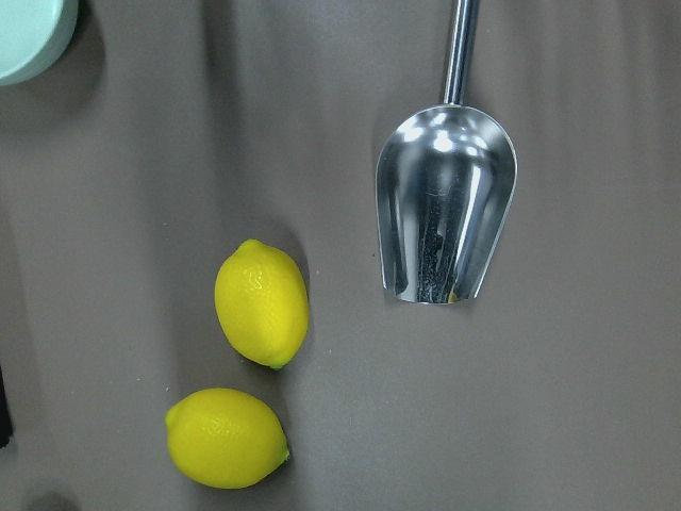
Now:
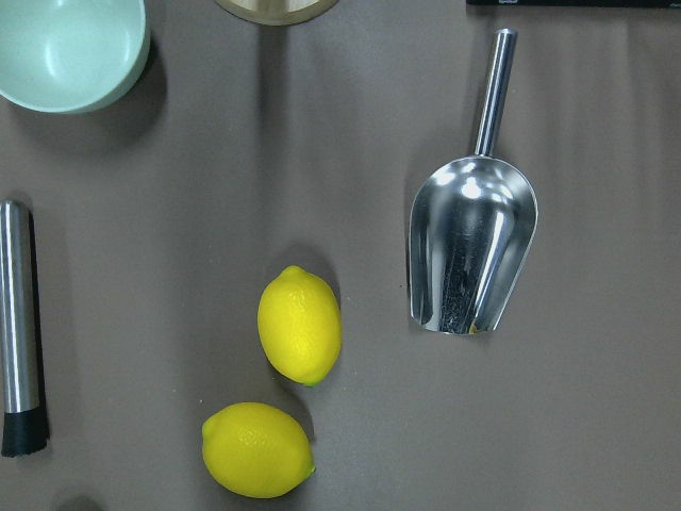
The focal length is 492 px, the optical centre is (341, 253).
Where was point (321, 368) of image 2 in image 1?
[286, 349]
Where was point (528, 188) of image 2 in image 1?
[505, 138]
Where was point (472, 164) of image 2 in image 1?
[443, 115]
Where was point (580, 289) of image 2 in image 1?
[570, 247]
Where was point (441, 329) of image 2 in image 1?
[418, 299]
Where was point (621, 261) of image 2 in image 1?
[616, 214]
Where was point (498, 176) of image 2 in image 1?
[472, 126]
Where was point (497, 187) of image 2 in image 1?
[472, 139]
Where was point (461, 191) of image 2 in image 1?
[432, 146]
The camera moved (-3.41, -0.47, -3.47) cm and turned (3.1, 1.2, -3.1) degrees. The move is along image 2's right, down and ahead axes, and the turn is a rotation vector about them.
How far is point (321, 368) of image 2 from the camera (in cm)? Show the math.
Same point in image 1: (286, 349)
Lens distortion: small
Corrected for the turn = (286, 349) rotated by (-3.1, -1.2, 3.1) degrees = (269, 374)
Shift in x = 269 − 321 = -52 px
Pixels from centre = 269 − 341 = -72 px
Depth = (focal length × move right − pixels from centre × move ahead) / shift = (492 × (-3.41) − (-72) × (-3.47)) / (-52) = (-1677.72 − 249.84) / (-52) = -1927.56 / (-52) = 37.1 cm
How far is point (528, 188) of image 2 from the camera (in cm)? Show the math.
Same point in image 1: (505, 138)
Lens distortion: small
Corrected for the turn = (505, 138) rotated by (-3.1, -1.2, 3.1) degrees = (497, 175)
Shift in x = 497 − 528 = -31 px
Pixels from centre = 497 − 341 = 156 px
Depth = (focal length × move right − pixels from centre × move ahead) / shift = (492 × (-3.41) − 156 × (-3.47)) / (-31) = (-1677.72 − (-541.32)) / (-31) = -1136.4 / (-31) = 36.7 cm
